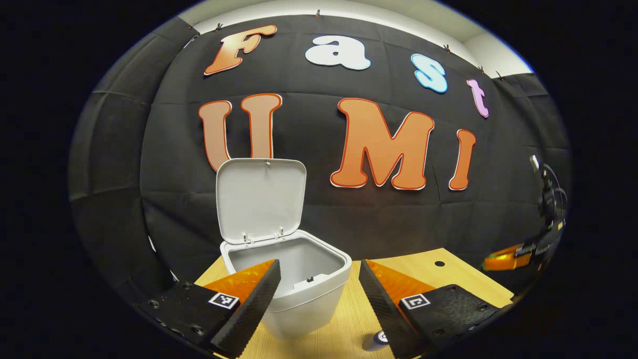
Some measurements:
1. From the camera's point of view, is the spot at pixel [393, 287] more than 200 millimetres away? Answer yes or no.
No.
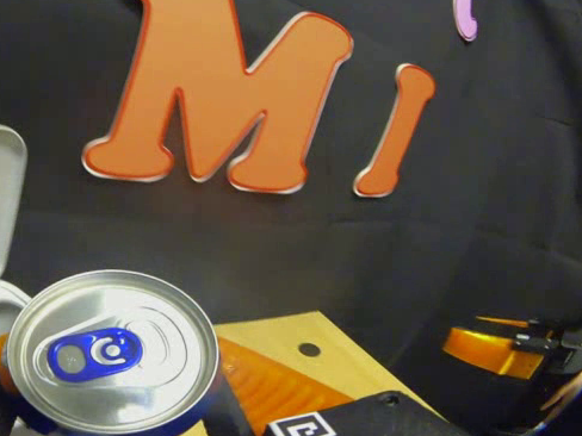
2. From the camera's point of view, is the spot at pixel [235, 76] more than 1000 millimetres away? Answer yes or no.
No.
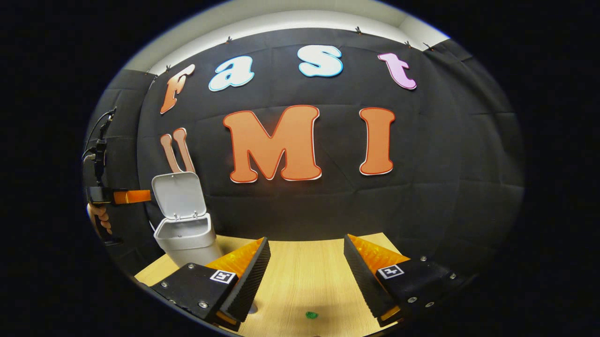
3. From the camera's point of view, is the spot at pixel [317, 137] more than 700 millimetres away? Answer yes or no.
No.
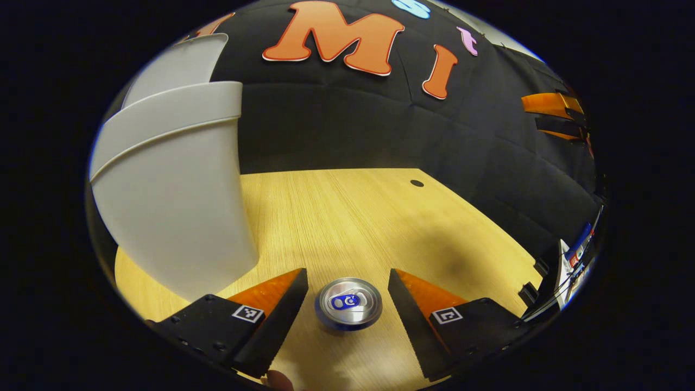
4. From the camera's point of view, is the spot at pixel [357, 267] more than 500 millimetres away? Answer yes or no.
No.
